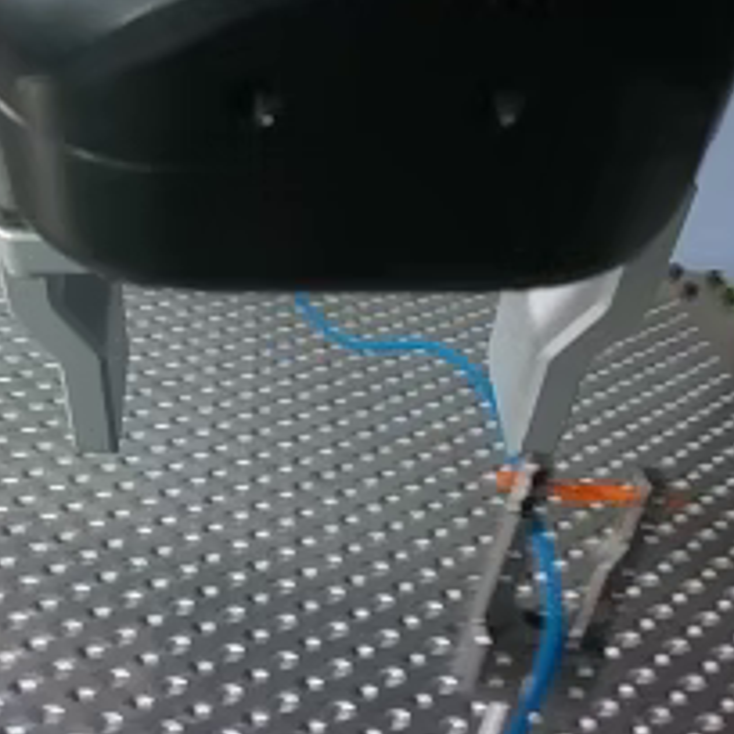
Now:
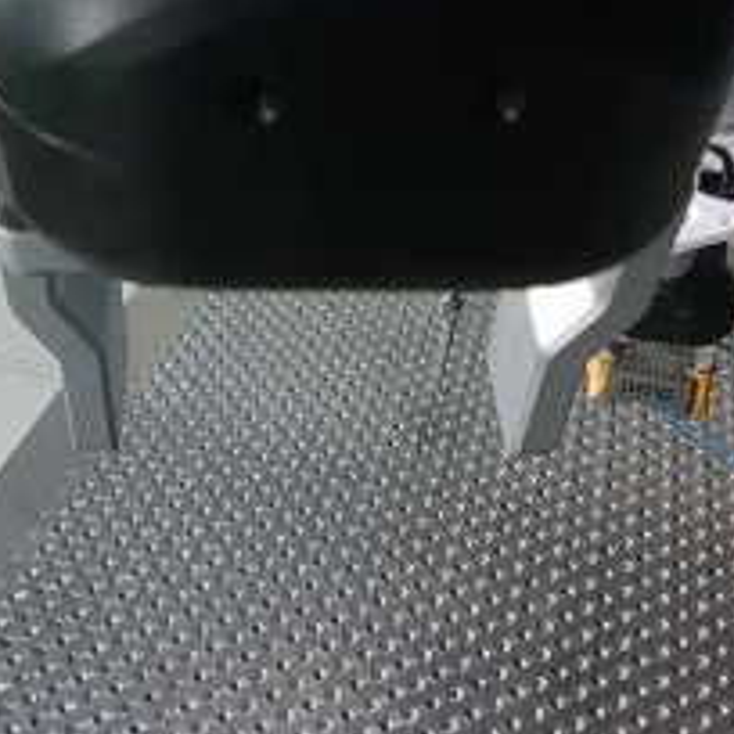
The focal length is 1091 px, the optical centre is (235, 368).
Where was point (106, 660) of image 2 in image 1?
out of view
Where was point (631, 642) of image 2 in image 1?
[10, 658]
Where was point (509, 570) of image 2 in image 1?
out of view
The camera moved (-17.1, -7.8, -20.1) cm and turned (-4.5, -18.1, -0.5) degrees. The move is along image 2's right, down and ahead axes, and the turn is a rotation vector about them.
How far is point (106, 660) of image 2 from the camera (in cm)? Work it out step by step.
In image 1: out of view, so can't triangulate
Estimated depth ≈ 59.1 cm
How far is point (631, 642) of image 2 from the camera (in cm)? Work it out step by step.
In image 1: (10, 658)
Lens distortion: small
Without the rotation = (10, 658) rotated by (4.5, 18.1, 0.5) degrees = (357, 563)
Parallax in x = 357 - 631 = -274 px
Pixels from centre = 357 - 235 = 122 px
Depth = (focal length · move right - pixels from centre · move ahead) / parallax = (1091 · (-17.1) - 122 · (-20.1)) / (-274) = (-18656.1 - (-2452.2)) / (-274) = -16203.9 / (-274) = 59.1 cm
